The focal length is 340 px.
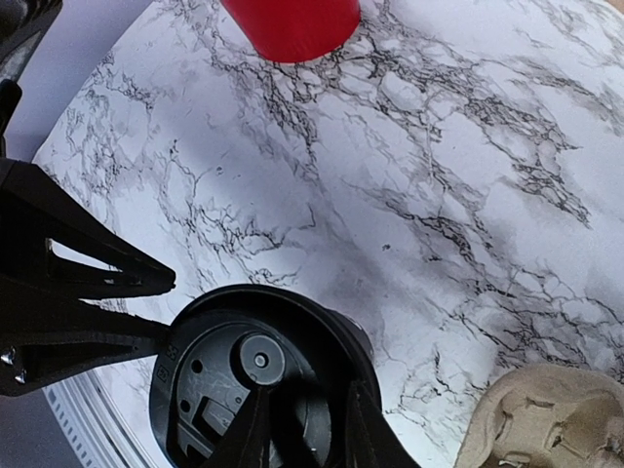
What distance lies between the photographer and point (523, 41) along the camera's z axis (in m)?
0.202

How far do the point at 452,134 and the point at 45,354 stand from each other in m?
0.258

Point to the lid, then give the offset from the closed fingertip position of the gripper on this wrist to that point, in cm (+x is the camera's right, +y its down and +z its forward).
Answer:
(224, 390), offset (-2.7, 0.0, 0.6)

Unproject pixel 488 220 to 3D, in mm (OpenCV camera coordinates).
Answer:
(118, -7, 193)

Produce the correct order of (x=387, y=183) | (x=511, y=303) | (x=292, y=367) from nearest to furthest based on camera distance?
(x=292, y=367)
(x=511, y=303)
(x=387, y=183)

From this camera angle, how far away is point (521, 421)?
0.158 metres

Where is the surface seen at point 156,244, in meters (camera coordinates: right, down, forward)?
(-0.128, 0.011, 0.272)

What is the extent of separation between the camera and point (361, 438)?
6.9 centimetres

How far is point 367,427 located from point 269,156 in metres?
0.213

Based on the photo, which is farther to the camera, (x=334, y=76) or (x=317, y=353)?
(x=334, y=76)

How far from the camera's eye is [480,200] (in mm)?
197

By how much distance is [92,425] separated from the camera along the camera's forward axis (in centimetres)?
26.7

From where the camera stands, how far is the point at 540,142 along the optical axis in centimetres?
18.8

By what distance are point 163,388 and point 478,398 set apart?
0.180 meters

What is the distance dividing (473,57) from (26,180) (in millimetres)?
285

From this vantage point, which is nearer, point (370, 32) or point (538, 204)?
point (538, 204)

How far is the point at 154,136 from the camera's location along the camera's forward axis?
298mm

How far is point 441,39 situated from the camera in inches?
8.83
